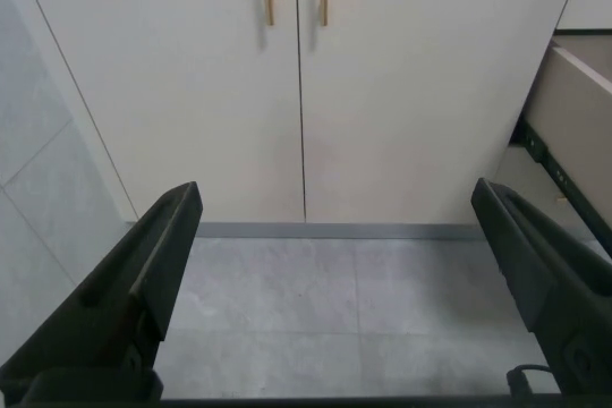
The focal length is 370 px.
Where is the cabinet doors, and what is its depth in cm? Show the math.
Position in the image: (289, 92)
Opposite edges: (87, 111), (299, 111)
Span in pixels = 299 - 87 = 212 px
Real span ≈ 40.7 cm
Distance from the camera = focal length * real span / span in pixels = 370 * 40.7 / 212 = 71.0 cm
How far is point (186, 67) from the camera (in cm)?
64.1
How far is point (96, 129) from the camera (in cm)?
72.4
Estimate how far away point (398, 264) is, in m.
0.968
